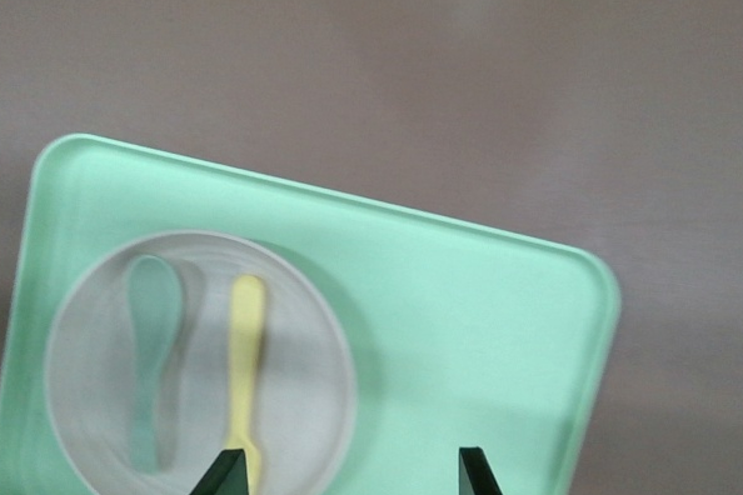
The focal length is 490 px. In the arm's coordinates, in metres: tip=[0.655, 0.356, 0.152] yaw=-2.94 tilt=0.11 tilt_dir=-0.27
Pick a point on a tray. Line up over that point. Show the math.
Tray: at (479, 326)
Spot straight below the gripper: (387, 367)
Offset right in the picture ≈ 0.058 m
Offset up in the picture ≈ 0.026 m
Picture right, in the arm's axes = (cos(yaw), sin(yaw)) = (cos(-2.94), sin(-2.94)) = (-0.980, -0.200)
Picture up, in the arm's axes = (-sin(yaw), cos(yaw)) = (0.200, -0.980)
Move = offset right · picture right + offset up · picture up = 0.058 · (-0.980, -0.200) + 0.026 · (0.200, -0.980) = (-0.052, -0.037) m
Goal = tip + move = (0.655, 0.356) + (-0.052, -0.037) = (0.603, 0.319) m
Length of the move = √((-0.052)² + (-0.037)²) = 0.064 m
Lined up to begin with (within 0.02 m)? 0.064 ≥ 0.02, so no
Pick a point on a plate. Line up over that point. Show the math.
Plate: at (304, 398)
Spot straight below the gripper: (387, 367)
Offset right in the picture ≈ -0.054 m
Offset up in the picture ≈ -0.022 m
Picture right, in the arm's axes = (cos(yaw), sin(yaw)) = (cos(-2.94), sin(-2.94)) = (-0.980, -0.200)
Picture up, in the arm's axes = (-sin(yaw), cos(yaw)) = (0.200, -0.980)
Move = offset right · picture right + offset up · picture up = -0.054 · (-0.980, -0.200) + (-0.022) · (0.200, -0.980) = (0.049, 0.032) m
Goal = tip + move = (0.655, 0.356) + (0.049, 0.032) = (0.704, 0.388) m
Length of the move = √(0.049² + 0.032²) = 0.059 m
Lined up to begin with (within 0.02 m)? 0.059 ≥ 0.02, so no
